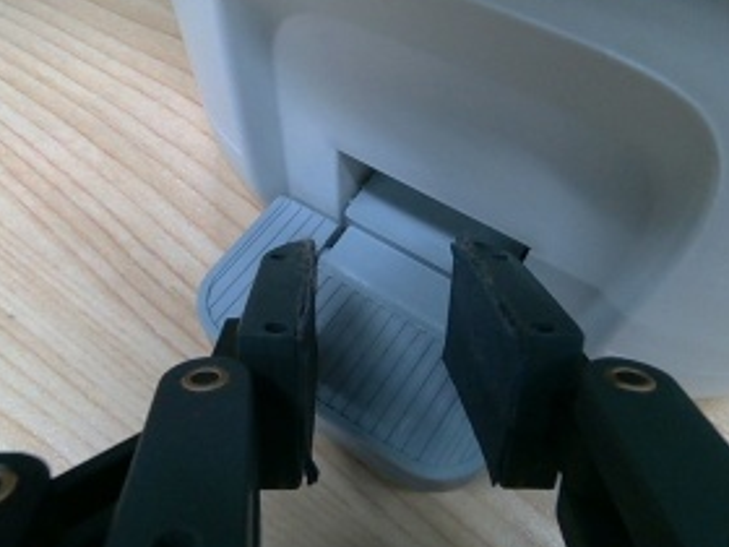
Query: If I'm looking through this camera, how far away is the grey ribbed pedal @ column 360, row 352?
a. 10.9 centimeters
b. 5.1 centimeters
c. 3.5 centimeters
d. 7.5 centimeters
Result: a.
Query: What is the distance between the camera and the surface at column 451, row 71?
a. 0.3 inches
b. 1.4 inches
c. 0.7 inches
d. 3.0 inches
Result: d.
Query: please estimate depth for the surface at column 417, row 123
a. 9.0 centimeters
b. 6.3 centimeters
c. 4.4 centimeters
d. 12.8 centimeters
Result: a.
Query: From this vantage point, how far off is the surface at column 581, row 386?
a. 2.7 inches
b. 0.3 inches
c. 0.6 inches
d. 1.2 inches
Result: a.
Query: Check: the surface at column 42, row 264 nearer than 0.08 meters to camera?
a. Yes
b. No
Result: b.
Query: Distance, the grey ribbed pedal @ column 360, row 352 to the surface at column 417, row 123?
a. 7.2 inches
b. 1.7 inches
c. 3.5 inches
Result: b.
